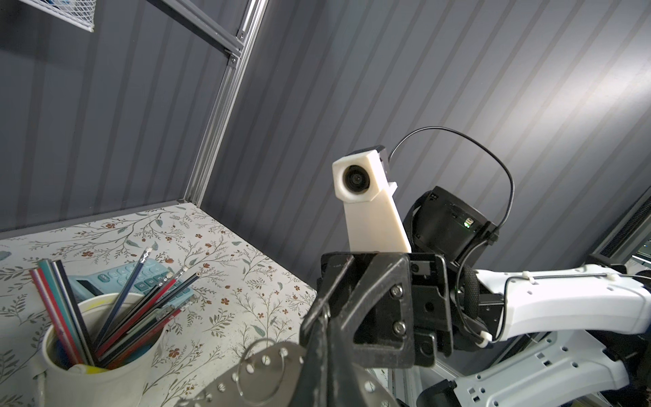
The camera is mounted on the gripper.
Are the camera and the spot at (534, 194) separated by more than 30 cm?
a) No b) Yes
b) Yes
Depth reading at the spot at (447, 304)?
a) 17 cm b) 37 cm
a) 17 cm
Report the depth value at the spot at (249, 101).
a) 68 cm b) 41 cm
a) 68 cm
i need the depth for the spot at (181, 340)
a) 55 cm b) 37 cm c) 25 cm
b) 37 cm
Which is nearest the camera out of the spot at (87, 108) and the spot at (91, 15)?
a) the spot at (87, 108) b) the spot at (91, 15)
b) the spot at (91, 15)
